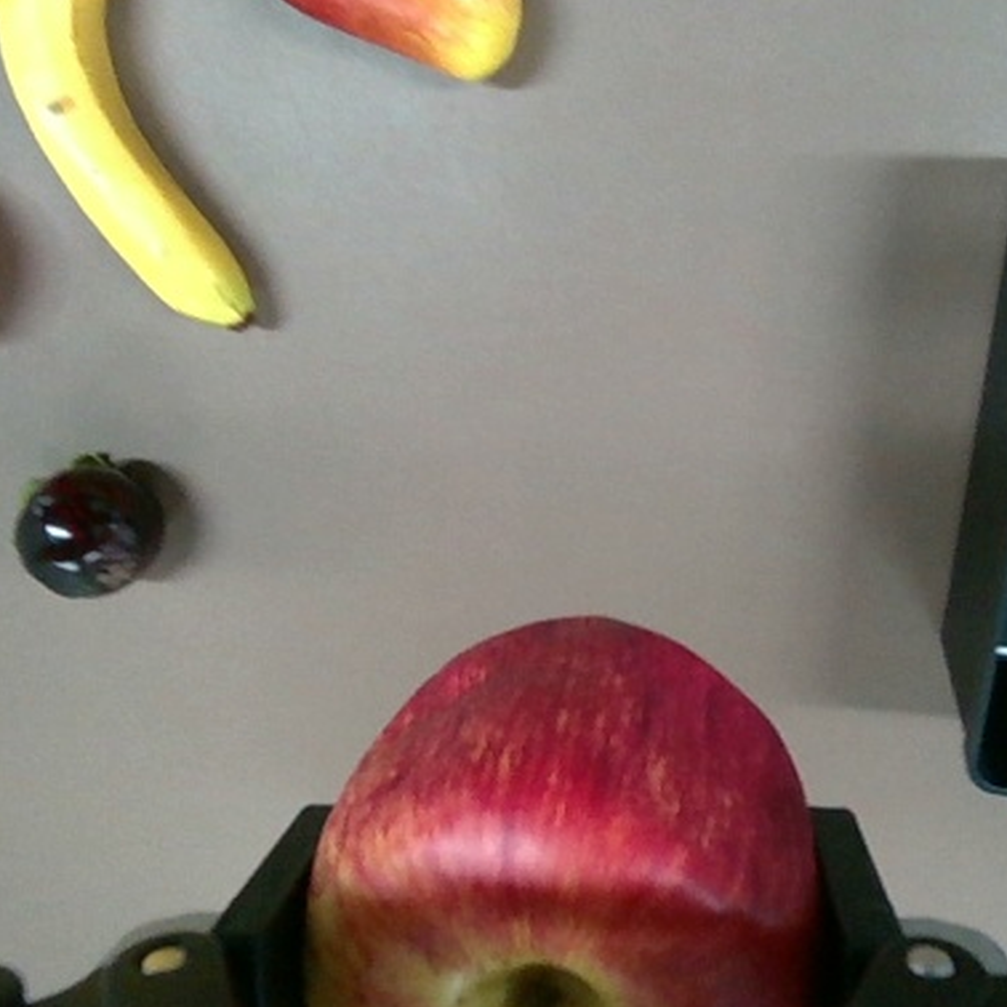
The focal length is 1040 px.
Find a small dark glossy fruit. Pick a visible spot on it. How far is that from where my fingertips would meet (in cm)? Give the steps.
Where the fingertips would meet: pixel (575, 883), depth ≈ 16.4 cm
Small dark glossy fruit: pixel (89, 528), depth ≈ 45.2 cm
Forward = object depth - fingertip depth = 45.2 - 16.4 = 28.8 cm
Right of the fingertips ≈ -23.2 cm
Down from the fingertips ≈ -4.7 cm
Total distance = √(forward² + right² + down²) = √(28.8² + (-23.2)² + (-4.7)²) = 37.3 cm
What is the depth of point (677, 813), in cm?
12.7
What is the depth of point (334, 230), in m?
0.45
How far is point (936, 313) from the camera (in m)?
0.44
